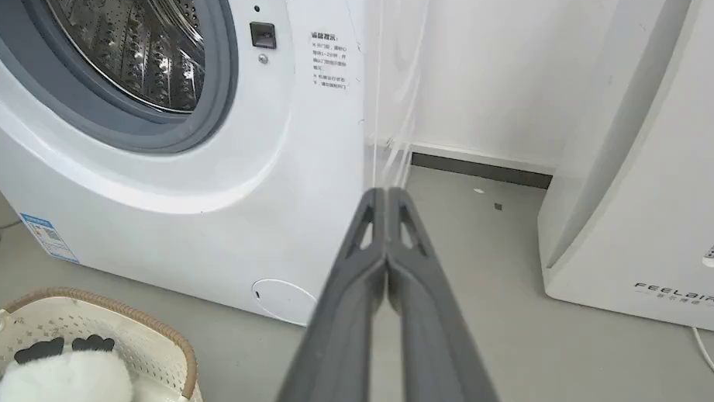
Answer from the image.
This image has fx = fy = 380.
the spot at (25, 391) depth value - 0.46 m
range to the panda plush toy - 0.46 m
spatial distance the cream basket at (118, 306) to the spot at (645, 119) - 0.71 m
